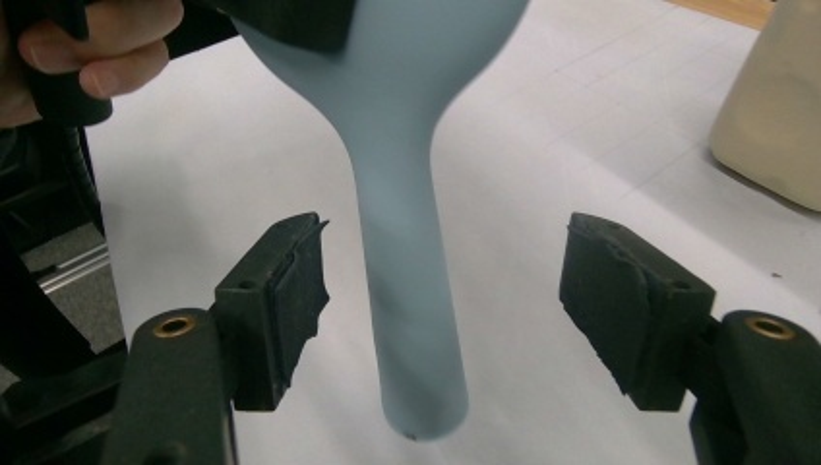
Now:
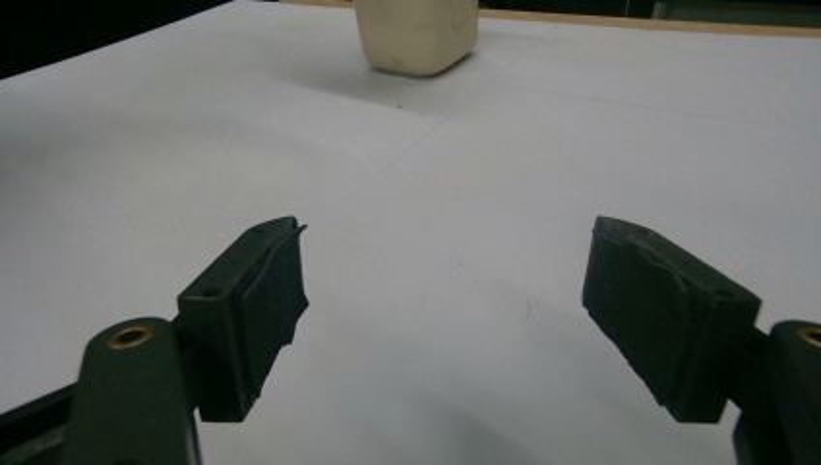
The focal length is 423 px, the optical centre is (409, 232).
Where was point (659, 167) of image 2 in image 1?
out of view
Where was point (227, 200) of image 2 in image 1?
[528, 402]
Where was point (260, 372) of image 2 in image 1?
on the gripper
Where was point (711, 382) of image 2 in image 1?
on the gripper
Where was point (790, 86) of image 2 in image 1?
out of view
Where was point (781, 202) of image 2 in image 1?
out of view
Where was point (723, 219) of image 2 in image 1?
out of view
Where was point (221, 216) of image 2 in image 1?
[525, 437]
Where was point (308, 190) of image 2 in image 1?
[651, 438]
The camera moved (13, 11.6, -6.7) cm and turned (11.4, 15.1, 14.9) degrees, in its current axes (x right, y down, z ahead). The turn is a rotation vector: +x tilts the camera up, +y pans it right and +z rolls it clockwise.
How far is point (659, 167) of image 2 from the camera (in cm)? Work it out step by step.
Match in image 1: out of view, so can't triangulate
Estimated depth ≈ 21.8 cm
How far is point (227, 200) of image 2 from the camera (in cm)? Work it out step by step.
Match in image 1: (528, 402)
Lens distortion: small
With the camera's turn undone = (528, 402) rotated by (-11.4, -15.1, -14.9) degrees = (472, 471)
Disparity in y = 471 - 200 = 271 px
Pixels from centre = 471 - 232 = 239 px
Depth = (focal length * move down - pixels from centre * move ahead) / disparity = (423 * 11.6 - 239 * (-6.7)) / 271 = (4906.8 - (-1601.3)) / 271 = 6508.1 / 271 = 24.0 cm
